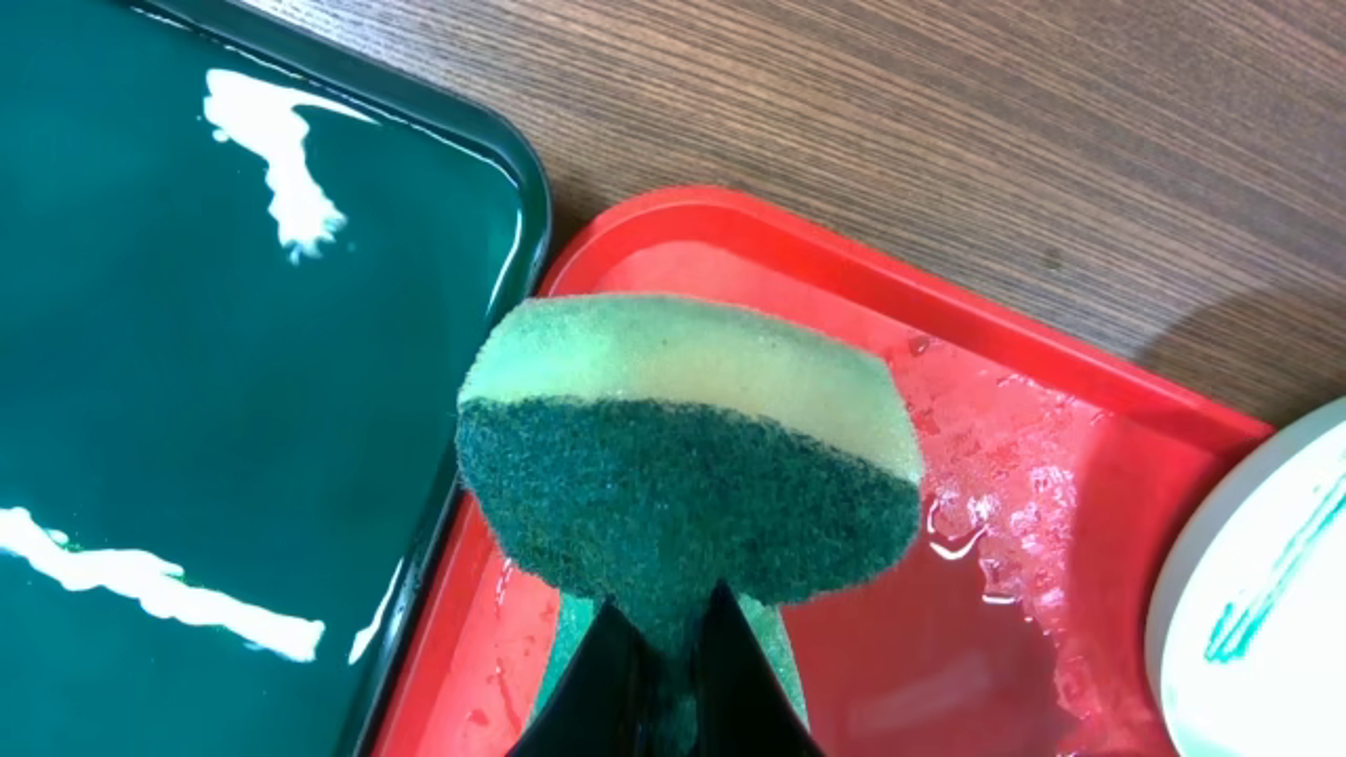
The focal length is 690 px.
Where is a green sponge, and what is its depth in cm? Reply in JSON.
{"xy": [688, 455], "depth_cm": 7.8}
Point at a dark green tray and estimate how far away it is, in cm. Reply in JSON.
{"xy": [236, 350], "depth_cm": 19.2}
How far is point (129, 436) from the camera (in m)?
0.192
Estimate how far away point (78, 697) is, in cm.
20.2
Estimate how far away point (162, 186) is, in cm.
18.1
